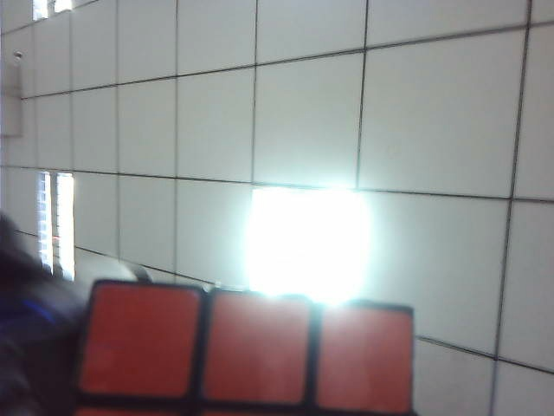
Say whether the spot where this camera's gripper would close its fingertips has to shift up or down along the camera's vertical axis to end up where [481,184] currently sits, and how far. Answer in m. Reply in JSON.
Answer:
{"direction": "up", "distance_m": 0.125}

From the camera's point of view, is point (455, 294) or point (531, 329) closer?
point (531, 329)

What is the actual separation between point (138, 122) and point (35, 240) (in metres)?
1.684

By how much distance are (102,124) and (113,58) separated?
0.444 meters

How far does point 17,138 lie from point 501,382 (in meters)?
3.833

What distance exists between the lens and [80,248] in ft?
9.966

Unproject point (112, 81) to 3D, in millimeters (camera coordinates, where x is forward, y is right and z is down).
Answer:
(2543, -1110, -818)

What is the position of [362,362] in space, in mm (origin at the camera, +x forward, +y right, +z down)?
(76, 15, 30)

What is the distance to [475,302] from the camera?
4.756ft

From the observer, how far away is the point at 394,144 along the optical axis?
154.6 centimetres

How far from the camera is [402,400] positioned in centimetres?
7.5

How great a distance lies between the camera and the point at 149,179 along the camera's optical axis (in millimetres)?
2466

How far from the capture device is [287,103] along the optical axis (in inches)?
71.40

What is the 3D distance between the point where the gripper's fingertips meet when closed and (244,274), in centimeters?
205.3

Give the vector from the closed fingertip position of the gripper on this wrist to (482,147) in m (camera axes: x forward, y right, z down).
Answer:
(1.269, 0.693, -0.249)

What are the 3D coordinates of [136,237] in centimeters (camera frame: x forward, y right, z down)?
(261.4, -98.3, 19.1)

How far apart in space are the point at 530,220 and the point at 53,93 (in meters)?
3.171

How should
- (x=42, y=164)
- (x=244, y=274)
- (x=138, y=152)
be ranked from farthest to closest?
(x=42, y=164)
(x=138, y=152)
(x=244, y=274)

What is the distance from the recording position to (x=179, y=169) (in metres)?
2.297

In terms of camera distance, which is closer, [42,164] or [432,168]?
[432,168]

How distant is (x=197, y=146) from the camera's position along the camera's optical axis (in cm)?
219.1

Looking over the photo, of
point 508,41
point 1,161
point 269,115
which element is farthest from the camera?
point 1,161

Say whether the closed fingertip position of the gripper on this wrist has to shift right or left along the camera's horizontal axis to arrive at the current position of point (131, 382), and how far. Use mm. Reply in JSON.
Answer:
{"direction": "left", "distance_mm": 18}

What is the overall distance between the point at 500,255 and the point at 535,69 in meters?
0.617

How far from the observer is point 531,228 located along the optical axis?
131.3cm

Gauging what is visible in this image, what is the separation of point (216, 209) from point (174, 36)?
979 mm

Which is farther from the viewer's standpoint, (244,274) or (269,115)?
(244,274)
